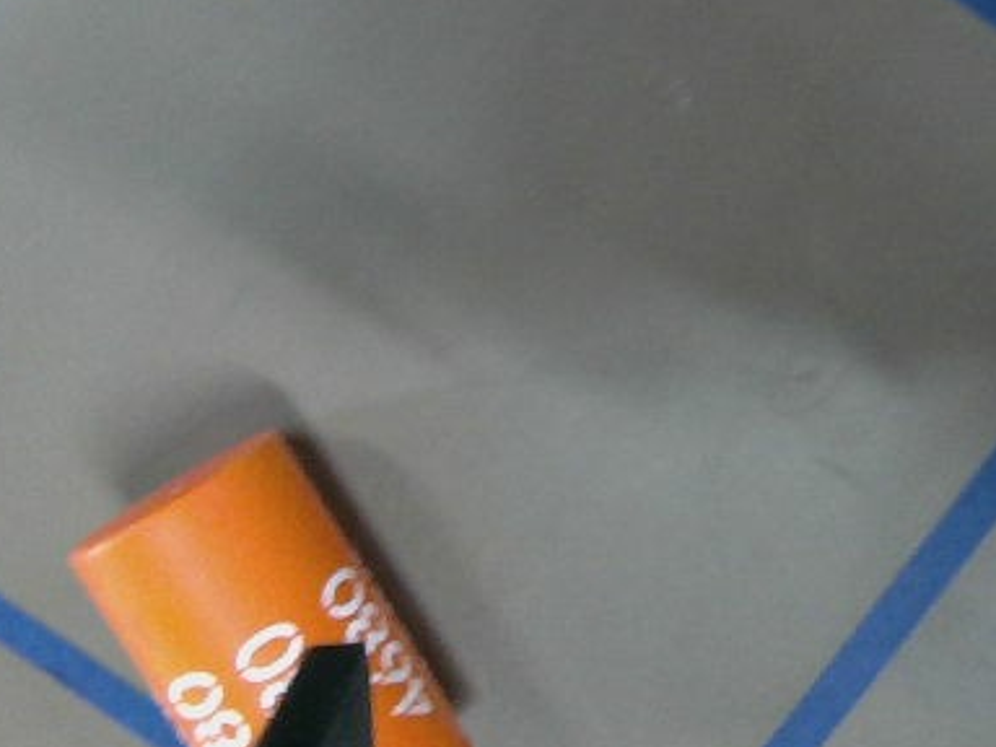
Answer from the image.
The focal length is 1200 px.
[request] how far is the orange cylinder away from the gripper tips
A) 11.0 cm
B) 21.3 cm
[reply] A
